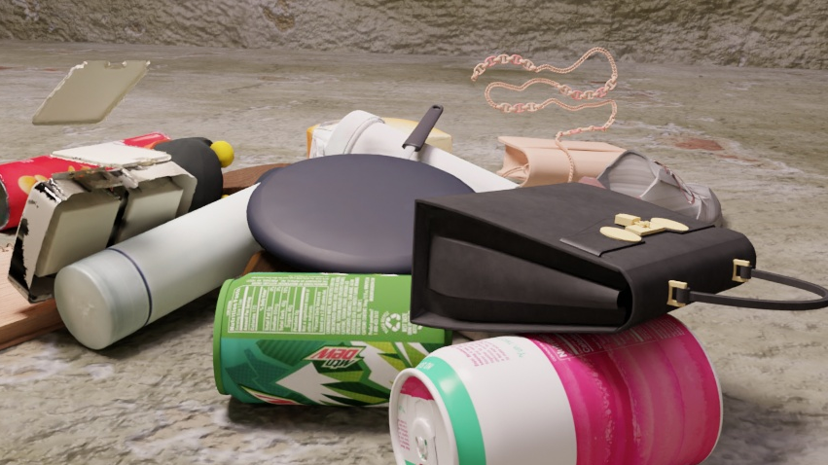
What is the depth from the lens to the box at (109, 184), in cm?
69.5
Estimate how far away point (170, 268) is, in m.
0.69
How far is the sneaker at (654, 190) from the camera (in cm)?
93.9
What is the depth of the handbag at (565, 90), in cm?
108.6
